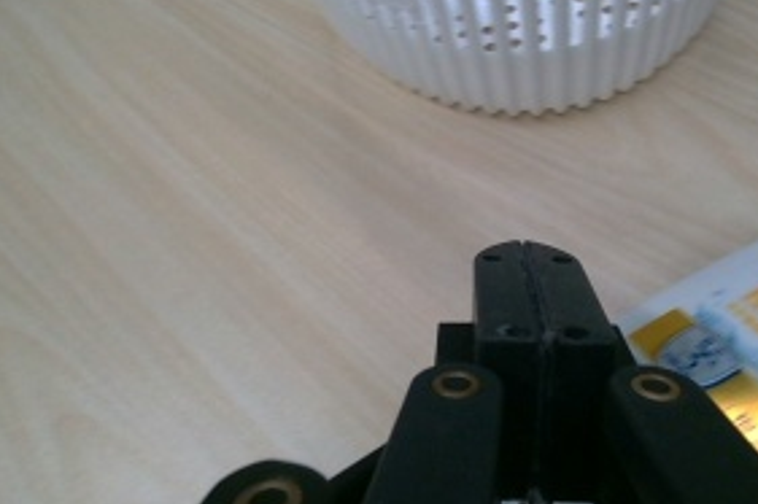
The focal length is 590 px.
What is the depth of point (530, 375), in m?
0.08
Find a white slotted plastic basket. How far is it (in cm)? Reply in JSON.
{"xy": [516, 17], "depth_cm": 15.0}
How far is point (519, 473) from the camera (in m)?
0.08
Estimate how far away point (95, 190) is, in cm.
20.5
